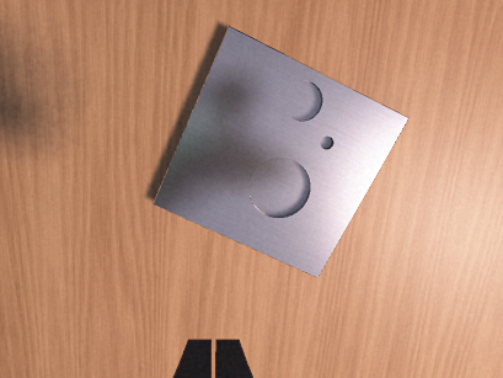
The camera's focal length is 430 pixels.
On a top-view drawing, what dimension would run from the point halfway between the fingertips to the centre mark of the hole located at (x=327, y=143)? 64 mm
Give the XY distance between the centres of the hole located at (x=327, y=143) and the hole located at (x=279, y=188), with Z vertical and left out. 31 mm
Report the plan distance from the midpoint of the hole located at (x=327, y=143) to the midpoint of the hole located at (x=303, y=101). 23 mm
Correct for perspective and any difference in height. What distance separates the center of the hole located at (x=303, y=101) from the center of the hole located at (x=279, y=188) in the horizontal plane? 43 mm
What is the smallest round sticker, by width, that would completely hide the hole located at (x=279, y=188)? 31 mm
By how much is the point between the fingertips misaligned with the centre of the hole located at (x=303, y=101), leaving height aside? 70 mm
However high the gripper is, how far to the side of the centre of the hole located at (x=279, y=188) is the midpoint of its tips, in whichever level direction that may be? 33 mm
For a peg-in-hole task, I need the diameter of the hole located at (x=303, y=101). 18 mm
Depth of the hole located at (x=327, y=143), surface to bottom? 5 mm
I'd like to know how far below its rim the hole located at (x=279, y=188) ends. 5 mm
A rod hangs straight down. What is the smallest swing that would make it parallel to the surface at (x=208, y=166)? 90 degrees
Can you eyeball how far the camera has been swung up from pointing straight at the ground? 12 degrees
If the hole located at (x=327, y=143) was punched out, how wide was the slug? 6 mm
